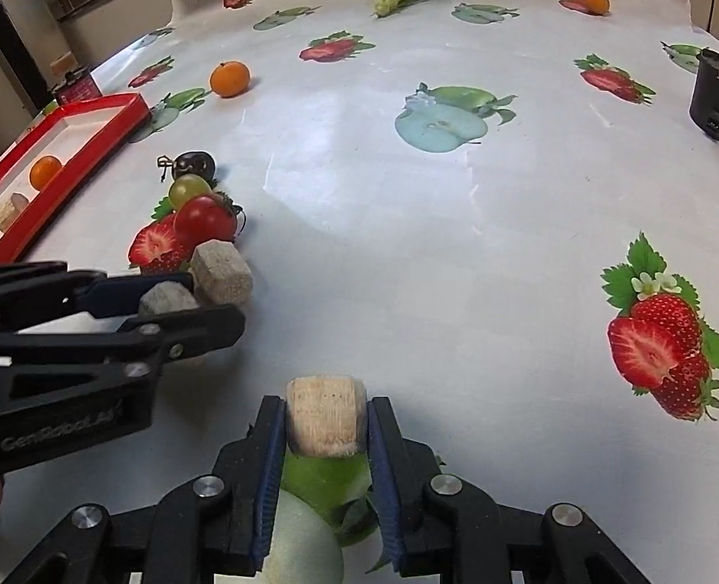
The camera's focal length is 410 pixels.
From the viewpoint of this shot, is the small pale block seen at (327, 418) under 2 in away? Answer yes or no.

No.

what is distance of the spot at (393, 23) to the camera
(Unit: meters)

0.382 m.

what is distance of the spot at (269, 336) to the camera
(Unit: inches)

6.9 in.

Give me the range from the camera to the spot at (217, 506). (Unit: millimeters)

71 mm.

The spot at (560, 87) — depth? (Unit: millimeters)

269 mm.

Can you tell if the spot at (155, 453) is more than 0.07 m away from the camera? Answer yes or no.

Yes.

